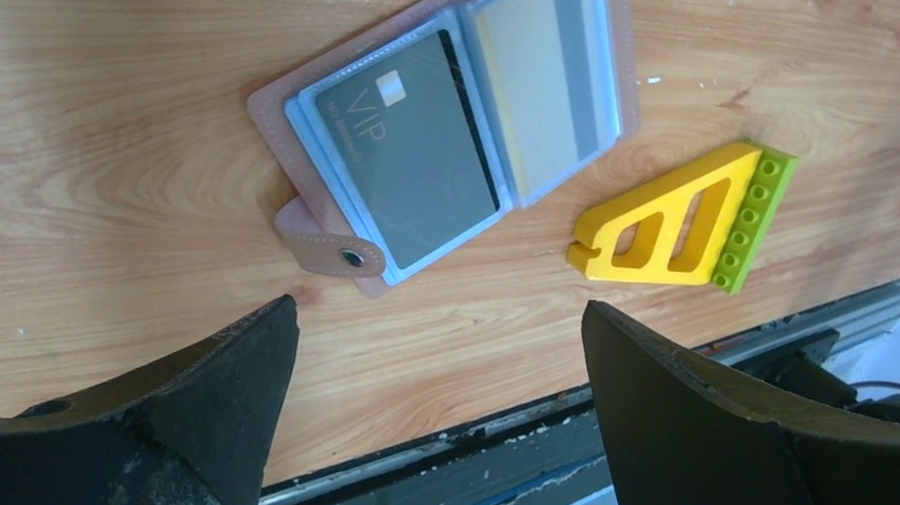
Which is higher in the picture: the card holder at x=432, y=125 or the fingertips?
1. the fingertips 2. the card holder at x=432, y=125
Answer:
2.
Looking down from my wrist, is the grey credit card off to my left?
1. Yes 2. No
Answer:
1.
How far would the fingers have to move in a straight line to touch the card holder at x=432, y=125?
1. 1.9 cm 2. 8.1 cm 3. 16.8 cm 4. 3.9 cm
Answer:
2.
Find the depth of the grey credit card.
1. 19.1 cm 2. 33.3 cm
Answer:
1.
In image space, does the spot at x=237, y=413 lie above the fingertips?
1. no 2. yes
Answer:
1.
